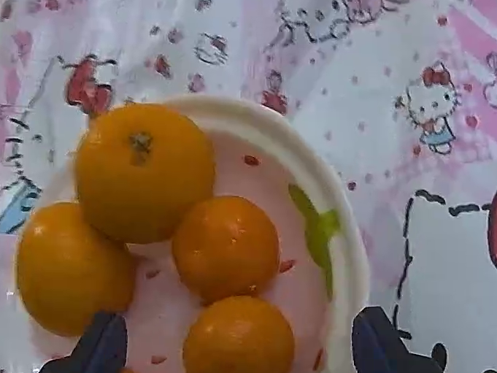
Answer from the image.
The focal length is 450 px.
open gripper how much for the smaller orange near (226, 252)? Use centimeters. around 4.1cm
